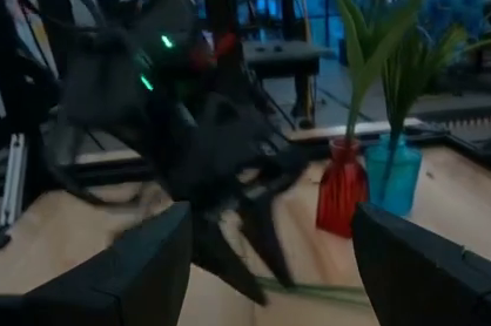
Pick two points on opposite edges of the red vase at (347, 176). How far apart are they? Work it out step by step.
True size: about 11.3 cm
Endpoints: (333, 233), (356, 141)
Size in pixels = sqrt((356 - 333)^2 + (233 - 141)^2) = 95 px
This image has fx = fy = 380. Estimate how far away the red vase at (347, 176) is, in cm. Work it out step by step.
Distance from the camera = focal length * true size / size in pixels = 380 * 11.3 / 95 = 45.2 cm
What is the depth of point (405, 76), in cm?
40.9
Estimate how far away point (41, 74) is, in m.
0.598
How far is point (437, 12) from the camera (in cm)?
36.0
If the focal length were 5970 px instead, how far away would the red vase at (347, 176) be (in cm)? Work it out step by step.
Distance from the camera = focal length * true size / size in pixels = 5970 * 11.3 / 95 = 710.1 cm
